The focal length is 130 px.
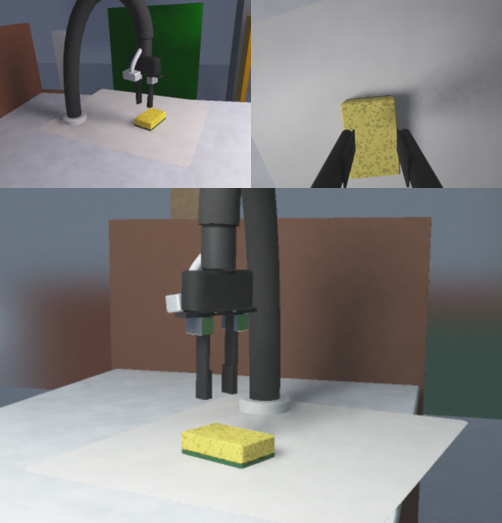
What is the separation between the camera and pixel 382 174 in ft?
0.56

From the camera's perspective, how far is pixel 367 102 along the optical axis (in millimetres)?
158

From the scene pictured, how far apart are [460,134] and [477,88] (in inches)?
2.92

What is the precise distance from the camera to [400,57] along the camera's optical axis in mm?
180

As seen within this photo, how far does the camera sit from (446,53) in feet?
0.59

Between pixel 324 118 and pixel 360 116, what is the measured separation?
6.7cm

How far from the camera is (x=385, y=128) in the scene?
0.534 ft

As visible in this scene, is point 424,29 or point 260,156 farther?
point 260,156

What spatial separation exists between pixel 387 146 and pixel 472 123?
0.459 feet

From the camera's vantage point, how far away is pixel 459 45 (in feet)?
0.59

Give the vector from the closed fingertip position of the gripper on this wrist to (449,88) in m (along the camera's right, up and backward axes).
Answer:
(0.108, 0.050, -0.072)

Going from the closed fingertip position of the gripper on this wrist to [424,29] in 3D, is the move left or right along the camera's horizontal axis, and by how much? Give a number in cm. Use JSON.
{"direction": "right", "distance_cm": 6.7}

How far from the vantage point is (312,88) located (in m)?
0.18

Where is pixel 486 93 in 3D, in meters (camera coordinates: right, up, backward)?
(0.165, 0.001, -0.190)

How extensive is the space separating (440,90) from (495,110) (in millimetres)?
92

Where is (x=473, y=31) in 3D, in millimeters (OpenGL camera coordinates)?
(136, 88, -177)

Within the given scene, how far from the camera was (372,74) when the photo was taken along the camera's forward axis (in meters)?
0.18

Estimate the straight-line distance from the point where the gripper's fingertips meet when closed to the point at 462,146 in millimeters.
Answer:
167

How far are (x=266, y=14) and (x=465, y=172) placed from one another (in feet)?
1.24

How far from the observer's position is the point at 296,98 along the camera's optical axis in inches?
7.31

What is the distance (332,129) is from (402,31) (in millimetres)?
177

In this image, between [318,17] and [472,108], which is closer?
[318,17]

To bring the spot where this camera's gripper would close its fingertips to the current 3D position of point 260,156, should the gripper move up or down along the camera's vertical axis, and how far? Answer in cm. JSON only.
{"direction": "down", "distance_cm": 5.6}

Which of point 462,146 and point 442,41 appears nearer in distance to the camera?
point 442,41

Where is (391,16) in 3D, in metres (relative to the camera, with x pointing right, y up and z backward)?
(0.021, 0.106, -0.172)
